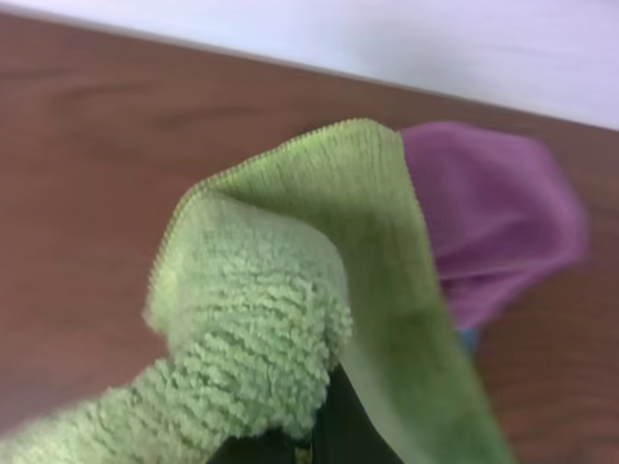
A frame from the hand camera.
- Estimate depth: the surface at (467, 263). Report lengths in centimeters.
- 31.4 centimeters
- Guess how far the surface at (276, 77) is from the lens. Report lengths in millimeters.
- 449 millimeters
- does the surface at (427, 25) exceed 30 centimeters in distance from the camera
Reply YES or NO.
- YES
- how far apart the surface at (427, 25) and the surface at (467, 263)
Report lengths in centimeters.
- 25.6 centimeters
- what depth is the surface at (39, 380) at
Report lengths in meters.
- 0.319 meters
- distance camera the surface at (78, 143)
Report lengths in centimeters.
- 39.3 centimeters
